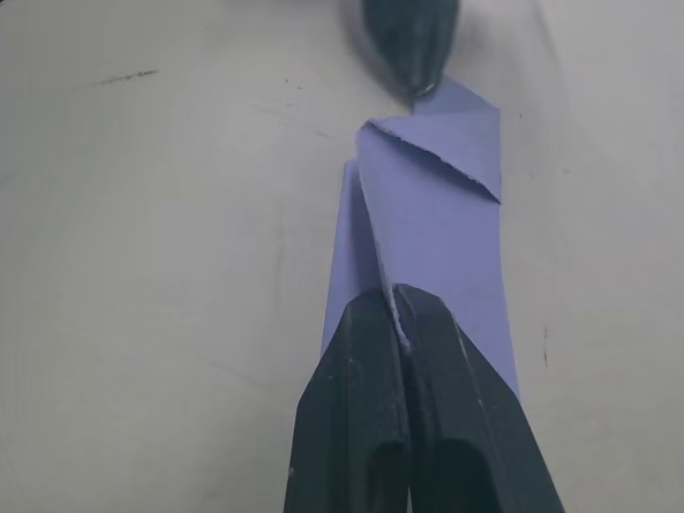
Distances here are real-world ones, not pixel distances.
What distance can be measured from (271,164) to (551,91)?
0.12m

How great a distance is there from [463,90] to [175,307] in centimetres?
12.2

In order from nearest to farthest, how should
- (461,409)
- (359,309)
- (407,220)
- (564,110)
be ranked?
1. (461,409)
2. (359,309)
3. (407,220)
4. (564,110)

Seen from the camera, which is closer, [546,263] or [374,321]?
[374,321]

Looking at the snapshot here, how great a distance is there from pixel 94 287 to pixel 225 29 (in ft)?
0.31

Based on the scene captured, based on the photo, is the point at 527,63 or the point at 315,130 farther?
the point at 527,63

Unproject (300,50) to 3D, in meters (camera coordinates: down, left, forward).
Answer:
(-0.067, 0.014, 0.146)

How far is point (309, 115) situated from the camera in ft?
0.43

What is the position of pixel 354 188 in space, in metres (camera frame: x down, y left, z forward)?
(-0.018, -0.003, 0.118)

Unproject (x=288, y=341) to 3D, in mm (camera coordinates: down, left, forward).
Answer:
(18, 11, 94)

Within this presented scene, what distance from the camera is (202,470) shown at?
0.259ft

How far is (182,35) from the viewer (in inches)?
5.30

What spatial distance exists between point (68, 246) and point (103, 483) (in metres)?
0.05

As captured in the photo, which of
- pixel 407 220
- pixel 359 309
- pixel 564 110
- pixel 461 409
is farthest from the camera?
pixel 564 110

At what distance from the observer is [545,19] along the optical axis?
0.673 ft

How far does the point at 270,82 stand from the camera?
134mm

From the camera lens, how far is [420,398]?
0.208ft

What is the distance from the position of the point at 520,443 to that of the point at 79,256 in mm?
88

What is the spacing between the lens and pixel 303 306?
3.91 inches

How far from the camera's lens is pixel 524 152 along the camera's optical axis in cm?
14.9

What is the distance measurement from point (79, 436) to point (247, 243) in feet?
0.16

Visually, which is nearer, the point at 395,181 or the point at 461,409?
the point at 461,409

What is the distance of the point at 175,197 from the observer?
0.10 m
